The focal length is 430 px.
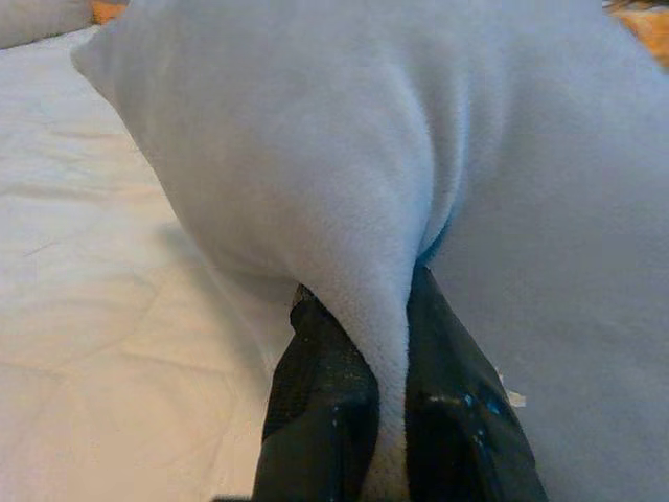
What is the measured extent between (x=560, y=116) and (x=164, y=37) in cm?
13.7

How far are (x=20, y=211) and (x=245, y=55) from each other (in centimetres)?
41.0

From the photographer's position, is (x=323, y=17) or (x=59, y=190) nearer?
(x=323, y=17)

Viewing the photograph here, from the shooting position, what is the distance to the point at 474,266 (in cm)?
9.9

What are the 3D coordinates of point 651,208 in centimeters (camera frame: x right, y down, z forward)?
(7.1, -1.0, 9.7)

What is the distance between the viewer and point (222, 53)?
0.394 feet

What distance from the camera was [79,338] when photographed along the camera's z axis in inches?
11.51

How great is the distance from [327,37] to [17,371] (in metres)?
0.295

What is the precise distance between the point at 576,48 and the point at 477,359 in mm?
96

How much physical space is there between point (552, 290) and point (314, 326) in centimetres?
5.9

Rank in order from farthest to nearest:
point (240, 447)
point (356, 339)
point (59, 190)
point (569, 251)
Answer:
point (59, 190) > point (240, 447) > point (569, 251) > point (356, 339)

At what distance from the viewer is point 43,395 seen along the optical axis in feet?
0.851

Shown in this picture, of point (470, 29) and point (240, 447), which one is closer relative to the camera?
point (470, 29)

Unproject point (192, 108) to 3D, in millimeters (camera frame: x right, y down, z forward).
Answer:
(-44, -43, 128)

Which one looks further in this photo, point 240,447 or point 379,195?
point 240,447

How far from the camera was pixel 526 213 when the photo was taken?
0.101m

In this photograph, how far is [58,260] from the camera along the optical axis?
0.354 metres

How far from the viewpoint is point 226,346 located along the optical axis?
0.934ft

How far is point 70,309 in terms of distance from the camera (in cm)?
31.3

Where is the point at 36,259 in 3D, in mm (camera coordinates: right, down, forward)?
(-254, 7, 355)

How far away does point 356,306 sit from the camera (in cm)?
6.6

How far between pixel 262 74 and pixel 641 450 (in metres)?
0.111

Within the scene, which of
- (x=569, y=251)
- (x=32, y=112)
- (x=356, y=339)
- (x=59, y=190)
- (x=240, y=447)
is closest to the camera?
(x=356, y=339)
